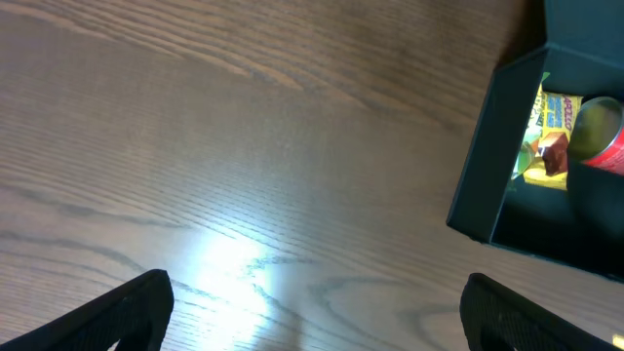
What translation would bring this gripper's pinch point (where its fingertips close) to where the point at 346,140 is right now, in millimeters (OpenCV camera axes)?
(37, -73, 260)

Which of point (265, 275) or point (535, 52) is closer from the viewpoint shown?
point (535, 52)

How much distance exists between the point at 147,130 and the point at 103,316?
33.1 centimetres

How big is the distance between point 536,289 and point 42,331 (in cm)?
44.6

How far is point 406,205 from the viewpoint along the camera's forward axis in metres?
0.359

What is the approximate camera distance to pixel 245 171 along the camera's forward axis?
356 millimetres

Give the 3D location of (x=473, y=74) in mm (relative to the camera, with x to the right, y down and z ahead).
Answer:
(177, -113, 351)

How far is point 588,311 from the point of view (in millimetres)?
365

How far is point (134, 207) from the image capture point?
1.175 ft

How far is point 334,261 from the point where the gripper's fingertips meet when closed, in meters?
0.275

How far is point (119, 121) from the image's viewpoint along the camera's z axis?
353mm

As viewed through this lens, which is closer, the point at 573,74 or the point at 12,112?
the point at 573,74

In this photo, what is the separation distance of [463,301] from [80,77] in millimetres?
426

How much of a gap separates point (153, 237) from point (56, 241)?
0.372 feet

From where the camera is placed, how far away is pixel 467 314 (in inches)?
3.62

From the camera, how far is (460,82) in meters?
0.352

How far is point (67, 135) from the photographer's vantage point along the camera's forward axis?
1.161 feet

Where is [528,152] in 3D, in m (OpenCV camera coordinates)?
(0.221, -0.024, 0.324)

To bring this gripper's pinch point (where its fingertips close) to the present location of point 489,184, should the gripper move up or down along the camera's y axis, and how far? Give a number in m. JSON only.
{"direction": "up", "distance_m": 0.025}

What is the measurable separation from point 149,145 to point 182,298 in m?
0.179

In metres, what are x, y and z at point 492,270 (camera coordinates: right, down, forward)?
(0.206, 0.109, 0.363)

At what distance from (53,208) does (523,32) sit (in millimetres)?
566

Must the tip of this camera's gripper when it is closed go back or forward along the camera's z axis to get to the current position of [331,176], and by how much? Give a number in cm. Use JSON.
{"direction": "forward", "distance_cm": 26.2}

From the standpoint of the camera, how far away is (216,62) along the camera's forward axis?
0.350m

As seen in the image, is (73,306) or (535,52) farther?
(73,306)
